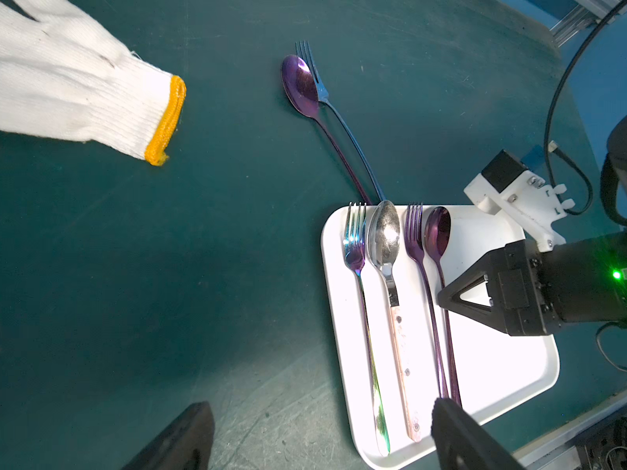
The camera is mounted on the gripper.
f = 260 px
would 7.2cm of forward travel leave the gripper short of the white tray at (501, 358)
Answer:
yes
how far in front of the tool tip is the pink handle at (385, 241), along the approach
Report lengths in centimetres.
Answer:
16.3cm
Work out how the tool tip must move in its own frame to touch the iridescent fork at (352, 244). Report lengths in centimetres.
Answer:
right 2.7cm, down 2.4cm, forward 15.9cm
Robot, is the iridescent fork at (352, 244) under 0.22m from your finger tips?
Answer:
yes
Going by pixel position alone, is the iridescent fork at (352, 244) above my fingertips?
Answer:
yes
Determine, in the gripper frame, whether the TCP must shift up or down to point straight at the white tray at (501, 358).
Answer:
down
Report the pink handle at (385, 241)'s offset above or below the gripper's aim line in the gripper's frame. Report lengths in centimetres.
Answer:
down 2.2cm
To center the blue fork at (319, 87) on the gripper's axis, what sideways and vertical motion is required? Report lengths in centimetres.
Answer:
left 0.6cm, up 10.2cm
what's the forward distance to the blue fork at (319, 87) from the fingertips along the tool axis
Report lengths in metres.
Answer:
0.258m
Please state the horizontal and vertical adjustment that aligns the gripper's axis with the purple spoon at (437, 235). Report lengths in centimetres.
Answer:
right 12.2cm, down 3.2cm
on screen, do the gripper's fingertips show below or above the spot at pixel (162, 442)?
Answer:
above
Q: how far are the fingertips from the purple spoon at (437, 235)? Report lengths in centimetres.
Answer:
23.4cm
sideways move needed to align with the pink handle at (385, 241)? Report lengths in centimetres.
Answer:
right 5.7cm
